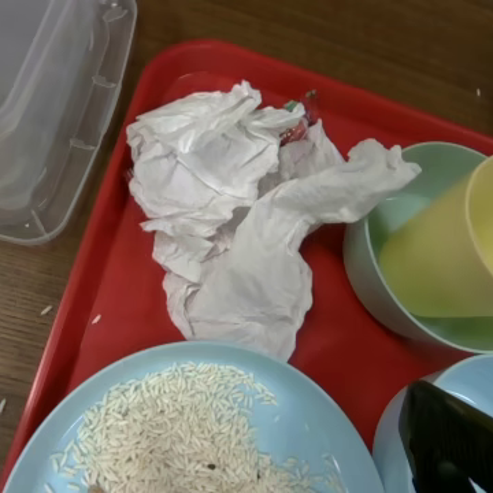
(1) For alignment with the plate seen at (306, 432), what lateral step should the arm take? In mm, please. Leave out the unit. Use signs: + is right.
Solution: 61
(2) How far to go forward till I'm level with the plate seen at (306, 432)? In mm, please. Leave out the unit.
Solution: 94
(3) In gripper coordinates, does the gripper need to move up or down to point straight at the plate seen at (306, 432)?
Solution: down
